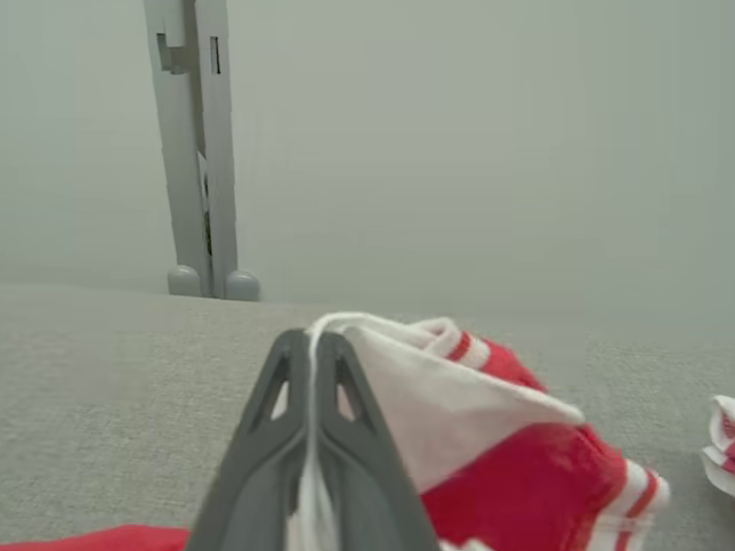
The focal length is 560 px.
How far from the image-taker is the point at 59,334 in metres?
0.320

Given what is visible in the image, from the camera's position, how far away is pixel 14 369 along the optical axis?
285 mm

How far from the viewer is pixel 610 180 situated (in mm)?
626

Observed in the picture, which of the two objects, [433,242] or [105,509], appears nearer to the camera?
[105,509]

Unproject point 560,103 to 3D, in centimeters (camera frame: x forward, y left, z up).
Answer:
(58.8, -18.8, 16.9)

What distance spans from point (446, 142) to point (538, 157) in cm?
9.5

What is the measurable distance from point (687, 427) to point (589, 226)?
0.377m

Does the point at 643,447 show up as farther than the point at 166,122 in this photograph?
No

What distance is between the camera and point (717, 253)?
0.664 m

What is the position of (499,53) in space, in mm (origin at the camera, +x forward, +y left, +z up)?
(567, -124, 212)

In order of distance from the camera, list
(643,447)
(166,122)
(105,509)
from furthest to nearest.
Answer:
(166,122)
(643,447)
(105,509)

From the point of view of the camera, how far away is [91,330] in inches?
12.93

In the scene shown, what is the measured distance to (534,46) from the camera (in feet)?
1.852

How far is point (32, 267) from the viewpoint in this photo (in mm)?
678

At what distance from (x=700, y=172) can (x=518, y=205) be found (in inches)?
7.07

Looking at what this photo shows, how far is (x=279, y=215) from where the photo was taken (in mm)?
643

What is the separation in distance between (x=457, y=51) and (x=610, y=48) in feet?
0.461

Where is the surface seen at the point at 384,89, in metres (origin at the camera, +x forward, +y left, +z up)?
(0.581, -0.015, 0.187)

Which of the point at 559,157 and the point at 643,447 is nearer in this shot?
the point at 643,447

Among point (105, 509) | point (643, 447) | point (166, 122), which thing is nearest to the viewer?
point (105, 509)

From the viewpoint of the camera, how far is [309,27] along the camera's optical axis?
1.818 feet

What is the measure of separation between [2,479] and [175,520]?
0.264 feet

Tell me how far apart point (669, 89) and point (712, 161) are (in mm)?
93
